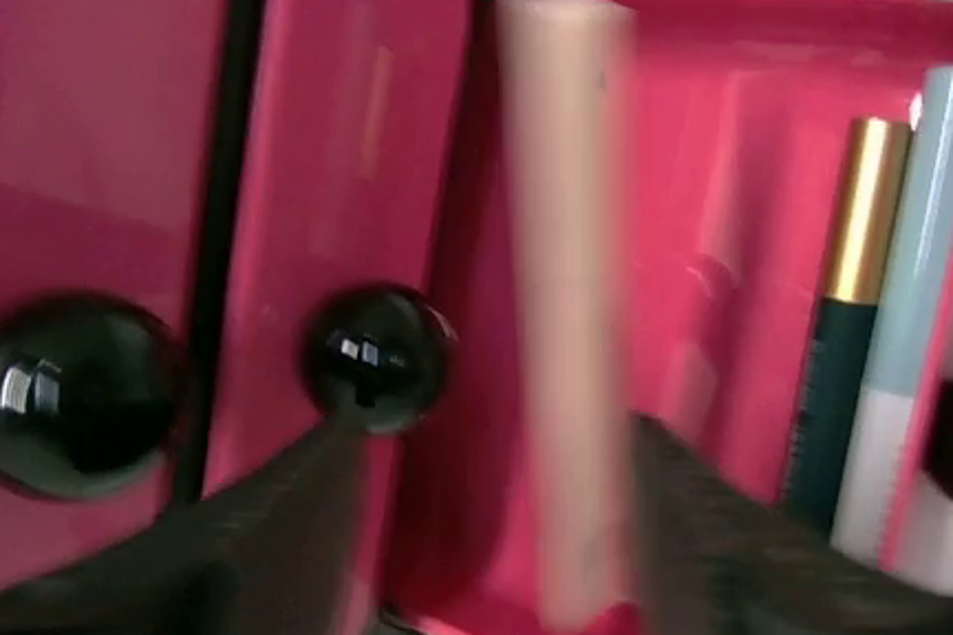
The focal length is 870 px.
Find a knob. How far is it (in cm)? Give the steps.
Location: (71, 384)
Edges: (70, 296), (70, 499)
Size in pixels = 499 - 296 = 203 px
Physical size: about 2.9 cm
Depth = focal length * physical size / size in pixels = 870 * 2.9 / 203 = 12.4 cm
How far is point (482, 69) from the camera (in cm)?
22.0
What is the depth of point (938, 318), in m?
0.150
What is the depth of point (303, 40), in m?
0.149
